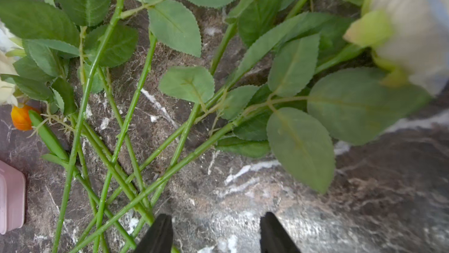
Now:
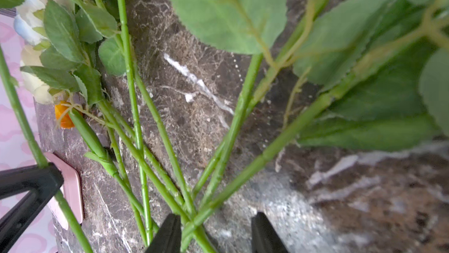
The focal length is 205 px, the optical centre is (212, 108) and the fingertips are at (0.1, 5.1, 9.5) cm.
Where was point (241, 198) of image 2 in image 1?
[184, 193]
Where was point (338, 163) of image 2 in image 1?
[241, 169]
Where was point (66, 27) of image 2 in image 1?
[49, 47]
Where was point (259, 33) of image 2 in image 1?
[200, 95]
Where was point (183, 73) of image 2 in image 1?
[151, 100]
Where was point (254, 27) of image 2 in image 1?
[197, 92]
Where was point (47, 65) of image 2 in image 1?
[22, 75]
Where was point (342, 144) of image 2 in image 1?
[234, 151]
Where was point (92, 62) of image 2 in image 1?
[66, 75]
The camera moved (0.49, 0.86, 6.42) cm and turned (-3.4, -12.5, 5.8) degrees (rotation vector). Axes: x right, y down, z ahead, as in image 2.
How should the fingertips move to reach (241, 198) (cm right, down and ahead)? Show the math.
Match in image 1: (184, 193)
Lens distortion: small, but non-square pixels can throw off triangulation
Estimated depth ≈ 13.3 cm
Right of the camera ≈ 1.9 cm
Down from the camera ≈ 5.4 cm
Offset = (right, down, depth) − fingertips = (1.9, 5.4, 13.3) − (0.1, 5.1, 9.5) = (1.8, 0.3, 3.8) cm
Would the fingertips close on that exact spot? no
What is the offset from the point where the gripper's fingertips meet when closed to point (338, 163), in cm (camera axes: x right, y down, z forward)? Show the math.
Match in image 1: (241, 169)
Lens distortion: small
Without the rotation = (241, 169) rotated by (3.4, 12.5, -5.8) degrees = (294, 153)
Parallax in x = 294 − 338 = -44 px
Pixels from centre = 294 − 212 = 82 px
Depth = (focal length × move right − pixels from centre × move ahead) / parallax = (205 × 0.49 − 82 × 6.42) / (-44) = (100.45 − 526.44) / (-44) = -425.99 / (-44) = 9.7 cm
Right of the camera ≈ 6.0 cm
Down from the camera ≈ 2.4 cm
Offset = (right, down, depth) − fingertips = (6.0, 2.4, 9.7) − (0.1, 5.1, 9.5) = (5.9, -2.7, 0.2) cm
Would the fingertips close on that exact spot? no
